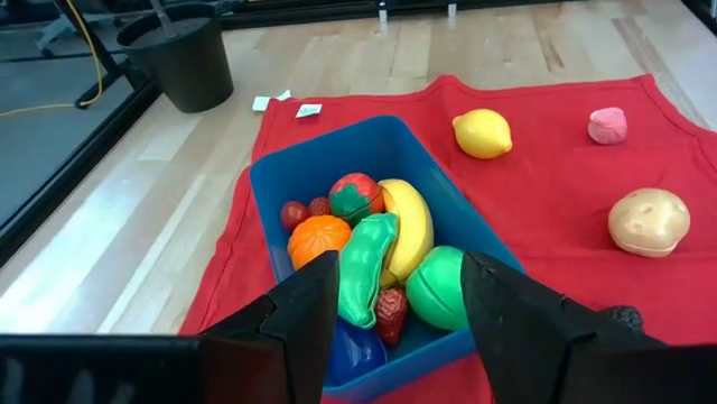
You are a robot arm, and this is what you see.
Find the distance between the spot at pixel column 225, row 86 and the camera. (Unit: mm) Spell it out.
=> four hundred eighty-one millimetres
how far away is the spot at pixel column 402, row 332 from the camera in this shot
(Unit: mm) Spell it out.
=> two hundred thirty-seven millimetres
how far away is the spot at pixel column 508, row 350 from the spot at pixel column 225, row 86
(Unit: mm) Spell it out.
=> four hundred ninety-four millimetres
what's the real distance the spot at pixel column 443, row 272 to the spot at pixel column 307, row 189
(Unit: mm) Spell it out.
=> one hundred forty-six millimetres
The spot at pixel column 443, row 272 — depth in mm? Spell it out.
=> two hundred seventeen millimetres
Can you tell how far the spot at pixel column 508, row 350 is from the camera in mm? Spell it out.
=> seventy-six millimetres
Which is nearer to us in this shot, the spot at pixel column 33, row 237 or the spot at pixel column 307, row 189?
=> the spot at pixel column 307, row 189
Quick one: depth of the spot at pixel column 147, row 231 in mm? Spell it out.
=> three hundred forty-six millimetres
